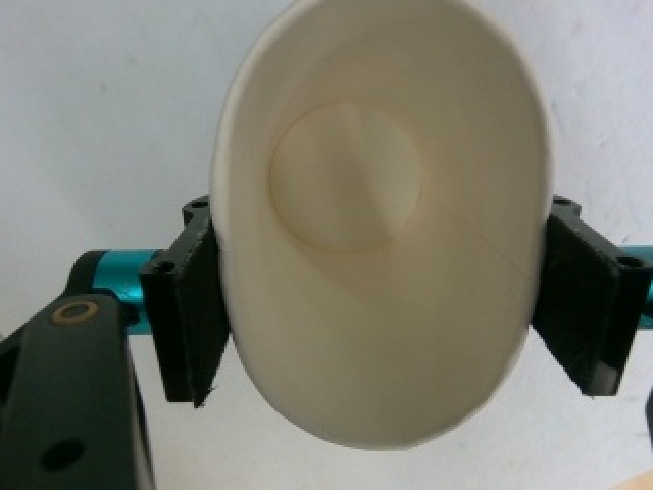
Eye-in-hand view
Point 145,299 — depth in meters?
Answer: Somewhere near 0.073 meters.
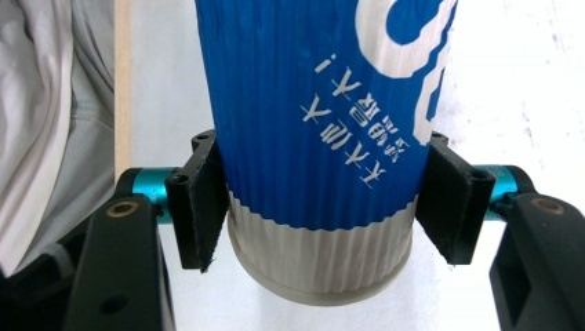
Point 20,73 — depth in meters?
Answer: Somewhere near 0.227 meters.
